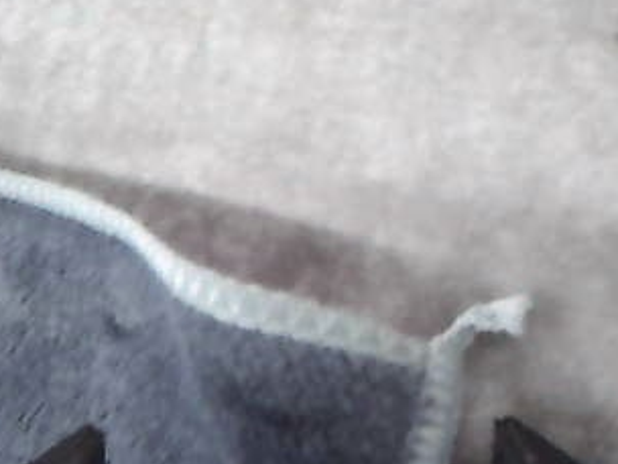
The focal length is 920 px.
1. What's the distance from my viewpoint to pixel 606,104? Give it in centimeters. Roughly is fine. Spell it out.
thirteen centimetres
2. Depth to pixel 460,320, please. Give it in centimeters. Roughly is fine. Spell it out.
fourteen centimetres
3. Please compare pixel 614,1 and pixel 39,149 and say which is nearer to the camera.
pixel 614,1
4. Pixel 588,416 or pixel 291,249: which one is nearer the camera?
pixel 588,416
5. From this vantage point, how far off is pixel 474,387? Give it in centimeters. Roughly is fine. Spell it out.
thirteen centimetres
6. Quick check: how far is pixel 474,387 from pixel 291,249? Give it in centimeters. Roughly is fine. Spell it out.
four centimetres
